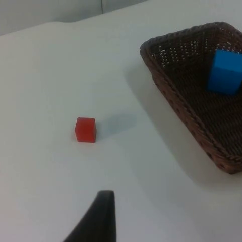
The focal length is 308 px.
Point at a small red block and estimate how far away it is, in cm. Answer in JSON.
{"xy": [85, 129], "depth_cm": 47.8}
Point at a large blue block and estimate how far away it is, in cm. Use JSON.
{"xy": [227, 71], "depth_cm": 50.5}
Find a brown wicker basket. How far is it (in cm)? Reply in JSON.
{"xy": [181, 108], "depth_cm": 45.4}
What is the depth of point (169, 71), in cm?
58.3
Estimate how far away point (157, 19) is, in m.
0.73
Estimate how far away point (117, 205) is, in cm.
42.6
